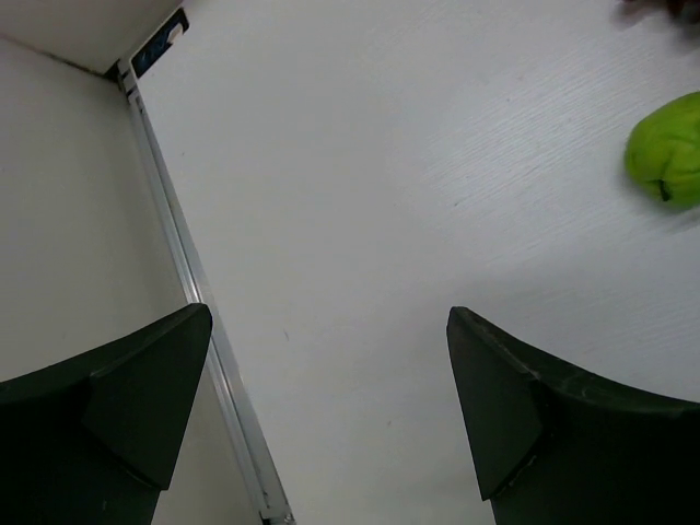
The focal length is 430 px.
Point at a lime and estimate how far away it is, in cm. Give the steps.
Pixel: (667, 148)
Opposite edges: (662, 106), (662, 201)
Size in the image = 201 - 106 = 95 px
True size: about 6.1 cm
Distance from the camera = focal length * true size / size in the image = 430 * 6.1 / 95 = 27.6 cm
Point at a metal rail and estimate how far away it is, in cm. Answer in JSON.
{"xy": [187, 264], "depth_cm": 56.8}
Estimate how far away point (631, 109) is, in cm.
32.2
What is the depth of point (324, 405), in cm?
45.1
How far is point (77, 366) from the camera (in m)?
0.089
